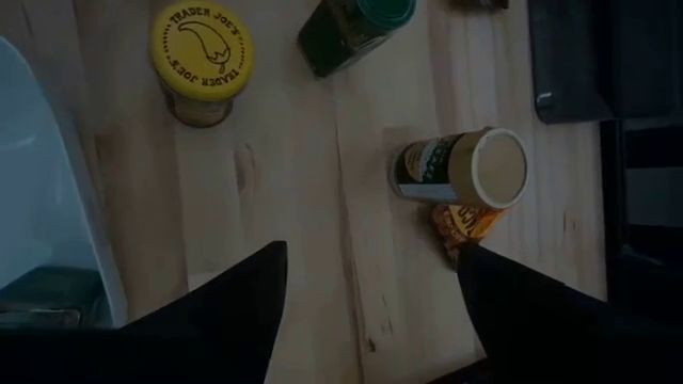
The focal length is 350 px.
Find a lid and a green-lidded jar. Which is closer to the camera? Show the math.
Lid: pixel (200, 41), depth ≈ 16.6 cm
Green-lidded jar: pixel (349, 26), depth ≈ 22.3 cm
Compare the depths: 16.6 < 22.3
Answer: lid
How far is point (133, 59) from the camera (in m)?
0.25
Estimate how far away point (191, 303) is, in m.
0.07
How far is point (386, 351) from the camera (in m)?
0.34
